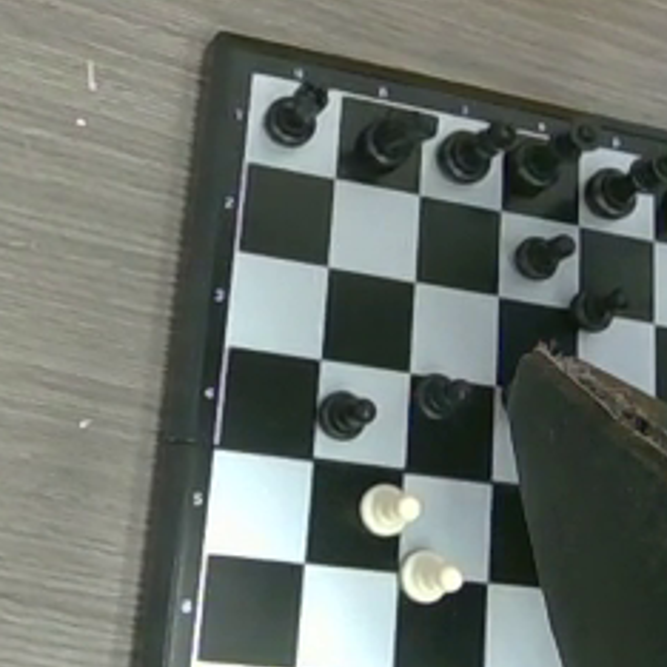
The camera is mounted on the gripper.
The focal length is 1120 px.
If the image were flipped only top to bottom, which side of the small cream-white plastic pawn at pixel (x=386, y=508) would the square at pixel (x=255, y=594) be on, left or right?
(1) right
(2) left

(2)

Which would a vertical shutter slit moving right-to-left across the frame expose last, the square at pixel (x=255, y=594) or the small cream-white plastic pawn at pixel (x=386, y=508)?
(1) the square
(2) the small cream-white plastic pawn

(1)

